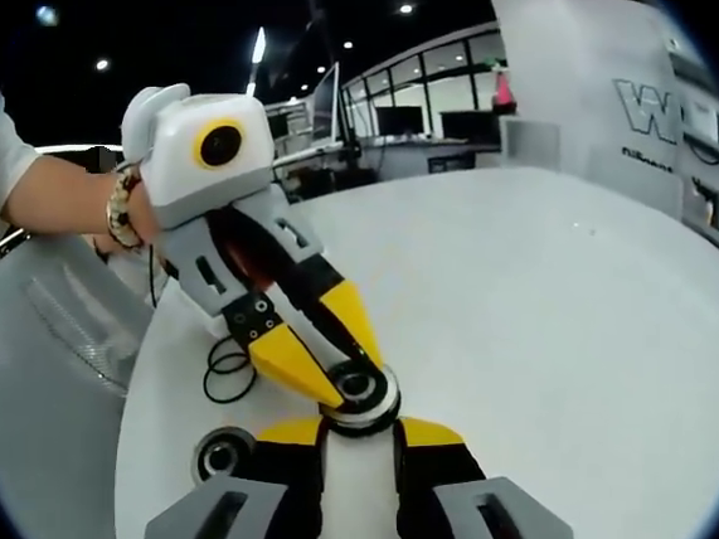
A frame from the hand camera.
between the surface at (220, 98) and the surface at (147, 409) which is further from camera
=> The surface at (147, 409) is farther.
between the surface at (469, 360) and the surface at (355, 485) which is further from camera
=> The surface at (469, 360) is farther.
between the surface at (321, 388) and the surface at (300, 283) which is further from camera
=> The surface at (300, 283) is farther.
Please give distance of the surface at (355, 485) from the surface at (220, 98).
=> Around 19 centimeters.
